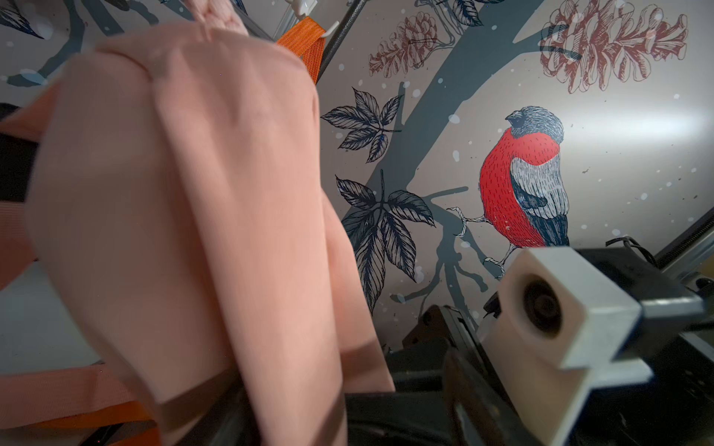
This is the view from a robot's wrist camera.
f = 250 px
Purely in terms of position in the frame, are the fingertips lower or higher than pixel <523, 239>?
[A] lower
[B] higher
A
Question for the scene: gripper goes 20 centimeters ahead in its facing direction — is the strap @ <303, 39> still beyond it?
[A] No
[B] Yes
B
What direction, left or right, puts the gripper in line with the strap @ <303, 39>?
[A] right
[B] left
B
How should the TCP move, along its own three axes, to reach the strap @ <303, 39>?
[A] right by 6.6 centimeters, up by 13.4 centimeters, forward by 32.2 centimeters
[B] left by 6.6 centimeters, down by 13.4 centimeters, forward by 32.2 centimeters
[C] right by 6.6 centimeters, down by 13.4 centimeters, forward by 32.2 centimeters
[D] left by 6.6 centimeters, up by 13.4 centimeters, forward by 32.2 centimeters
D
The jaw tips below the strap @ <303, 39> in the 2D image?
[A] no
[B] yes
B
